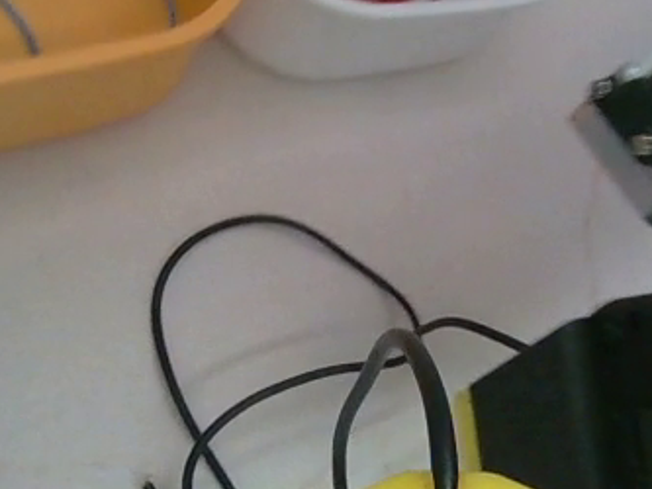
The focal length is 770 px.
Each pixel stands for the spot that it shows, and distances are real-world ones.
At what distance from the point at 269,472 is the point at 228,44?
0.569ft

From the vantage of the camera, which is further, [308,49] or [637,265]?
[637,265]

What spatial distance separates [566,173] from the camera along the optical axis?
0.372 meters

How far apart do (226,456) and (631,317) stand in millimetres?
147

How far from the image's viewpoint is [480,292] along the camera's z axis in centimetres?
32.4

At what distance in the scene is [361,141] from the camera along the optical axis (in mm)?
333

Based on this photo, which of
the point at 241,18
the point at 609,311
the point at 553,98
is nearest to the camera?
the point at 609,311

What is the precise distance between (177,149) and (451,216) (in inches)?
4.64

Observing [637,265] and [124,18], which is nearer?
[124,18]

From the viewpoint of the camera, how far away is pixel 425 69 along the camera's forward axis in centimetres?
36.5

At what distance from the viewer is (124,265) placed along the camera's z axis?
0.901 ft

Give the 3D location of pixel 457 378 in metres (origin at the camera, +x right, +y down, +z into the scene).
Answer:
(0.052, 0.053, 0.304)

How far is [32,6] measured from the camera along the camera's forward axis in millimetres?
297

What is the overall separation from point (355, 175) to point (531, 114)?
11.3cm

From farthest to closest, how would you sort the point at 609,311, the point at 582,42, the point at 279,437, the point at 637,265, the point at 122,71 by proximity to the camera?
1. the point at 582,42
2. the point at 637,265
3. the point at 279,437
4. the point at 122,71
5. the point at 609,311

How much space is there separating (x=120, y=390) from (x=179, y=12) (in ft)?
0.481

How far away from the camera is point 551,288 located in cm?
33.9

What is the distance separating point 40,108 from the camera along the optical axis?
0.791 ft

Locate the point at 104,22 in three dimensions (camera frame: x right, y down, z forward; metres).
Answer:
(-0.083, -0.084, 0.304)

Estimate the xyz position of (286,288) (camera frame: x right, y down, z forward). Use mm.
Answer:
(-14, 16, 293)

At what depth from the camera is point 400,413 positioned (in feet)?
0.947

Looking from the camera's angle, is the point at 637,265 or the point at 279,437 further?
the point at 637,265

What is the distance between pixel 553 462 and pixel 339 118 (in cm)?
19.7
